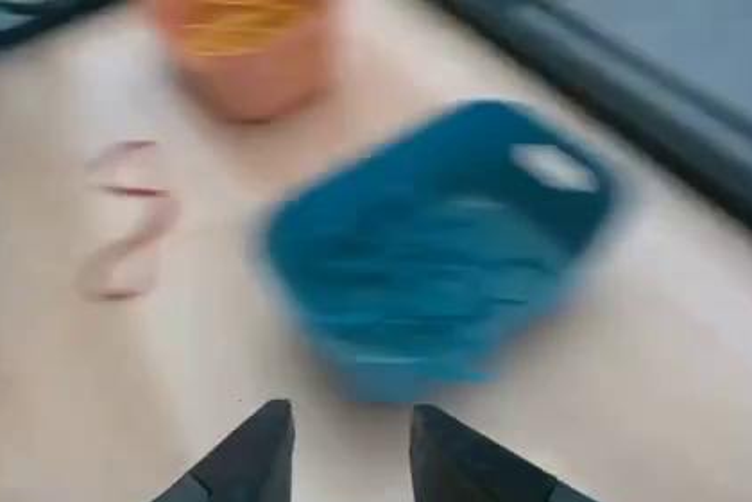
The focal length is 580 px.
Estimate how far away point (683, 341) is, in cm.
26.5
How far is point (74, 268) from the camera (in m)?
0.35
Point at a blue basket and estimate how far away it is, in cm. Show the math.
Location: (464, 158)
Opposite edges: (397, 143), (506, 339)
Size in the image = √((506 − 397)² + (339 − 143)²) = 224 px
Real size ≈ 11.0 cm
Depth = focal length × real size ÷ size in the image = 580 × 11.0 ÷ 224 = 28.5 cm
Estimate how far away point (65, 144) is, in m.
0.42
